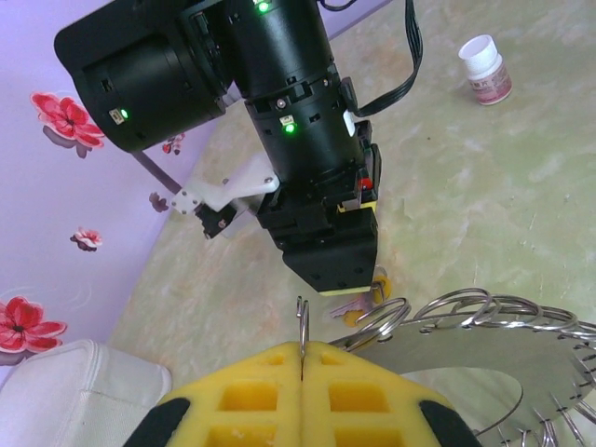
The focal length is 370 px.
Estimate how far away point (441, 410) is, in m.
0.061
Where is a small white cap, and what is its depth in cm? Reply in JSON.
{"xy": [479, 53], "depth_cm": 28.0}
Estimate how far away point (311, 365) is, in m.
0.077
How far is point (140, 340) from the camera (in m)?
0.490
